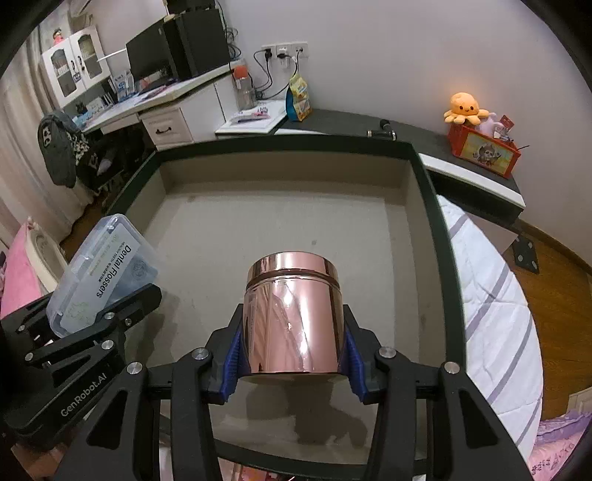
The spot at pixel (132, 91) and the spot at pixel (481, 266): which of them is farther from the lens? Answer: The spot at pixel (132, 91).
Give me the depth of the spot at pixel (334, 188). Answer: 216 mm.
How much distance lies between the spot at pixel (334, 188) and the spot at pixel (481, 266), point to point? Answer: 161 mm.
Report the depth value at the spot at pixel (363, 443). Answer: 99 mm.
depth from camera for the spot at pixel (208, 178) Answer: 240 mm.
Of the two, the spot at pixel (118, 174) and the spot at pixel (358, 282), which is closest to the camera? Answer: The spot at pixel (358, 282).
